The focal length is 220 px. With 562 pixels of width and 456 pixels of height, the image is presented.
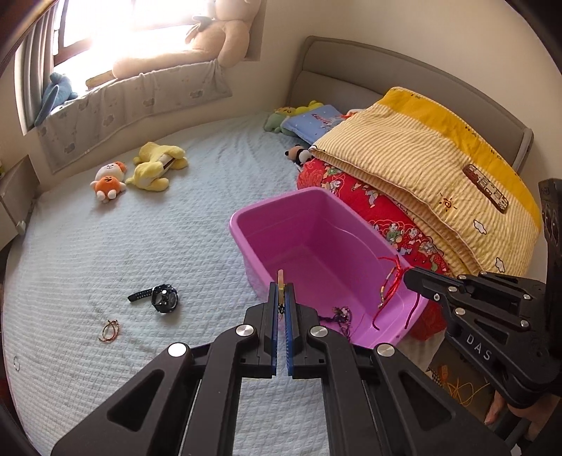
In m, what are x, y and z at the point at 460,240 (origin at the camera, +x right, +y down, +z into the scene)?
(0.340, 0.011, 0.304)

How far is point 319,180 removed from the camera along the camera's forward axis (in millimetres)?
587

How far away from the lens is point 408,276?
151 mm

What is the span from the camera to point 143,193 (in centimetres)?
66.7

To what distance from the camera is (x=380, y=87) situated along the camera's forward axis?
2.764 feet

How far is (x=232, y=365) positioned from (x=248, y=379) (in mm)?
382

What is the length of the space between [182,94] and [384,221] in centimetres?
116.1

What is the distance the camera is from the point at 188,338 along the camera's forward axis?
0.391 m

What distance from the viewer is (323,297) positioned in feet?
1.651

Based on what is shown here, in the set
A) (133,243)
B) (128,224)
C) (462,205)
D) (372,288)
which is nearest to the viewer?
(462,205)

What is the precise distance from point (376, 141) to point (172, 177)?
0.722 metres

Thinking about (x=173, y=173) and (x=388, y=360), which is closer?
(x=388, y=360)

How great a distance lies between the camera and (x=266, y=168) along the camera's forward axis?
845 mm

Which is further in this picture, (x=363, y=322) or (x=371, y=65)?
(x=371, y=65)

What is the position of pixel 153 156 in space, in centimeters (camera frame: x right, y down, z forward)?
(-51.6, -31.4, 71.7)

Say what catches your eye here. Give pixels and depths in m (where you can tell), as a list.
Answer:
- black wristwatch [162,298]: 0.400 m
- small brown-red cord bracelet [110,330]

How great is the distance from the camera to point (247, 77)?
1.061 m

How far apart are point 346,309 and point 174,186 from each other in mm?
697
